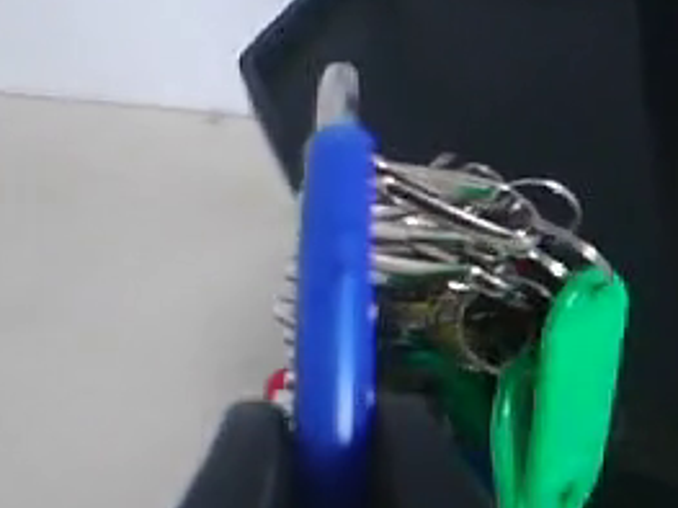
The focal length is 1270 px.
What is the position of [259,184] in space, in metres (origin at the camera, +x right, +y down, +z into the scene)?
(-0.049, -0.043, 0.773)

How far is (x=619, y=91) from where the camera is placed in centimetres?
43.6

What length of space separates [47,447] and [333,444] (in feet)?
1.82

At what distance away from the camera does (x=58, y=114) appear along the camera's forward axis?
909mm

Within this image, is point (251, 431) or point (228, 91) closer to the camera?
point (251, 431)

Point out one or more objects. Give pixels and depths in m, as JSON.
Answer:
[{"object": "black rack", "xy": [661, 101], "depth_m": 0.256}]

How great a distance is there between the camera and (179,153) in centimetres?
82.5

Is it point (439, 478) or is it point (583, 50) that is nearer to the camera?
point (439, 478)

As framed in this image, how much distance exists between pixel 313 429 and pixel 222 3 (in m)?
0.70

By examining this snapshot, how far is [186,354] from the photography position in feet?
2.18

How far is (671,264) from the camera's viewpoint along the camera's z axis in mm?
286

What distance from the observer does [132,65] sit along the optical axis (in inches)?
34.01

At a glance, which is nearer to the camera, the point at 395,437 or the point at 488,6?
the point at 395,437

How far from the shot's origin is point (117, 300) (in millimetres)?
718

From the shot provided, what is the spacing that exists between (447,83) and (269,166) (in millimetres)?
328

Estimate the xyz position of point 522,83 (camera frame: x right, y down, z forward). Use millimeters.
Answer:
(66, -62, 457)

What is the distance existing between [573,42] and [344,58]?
93 millimetres

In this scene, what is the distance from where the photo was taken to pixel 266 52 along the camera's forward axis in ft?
1.68
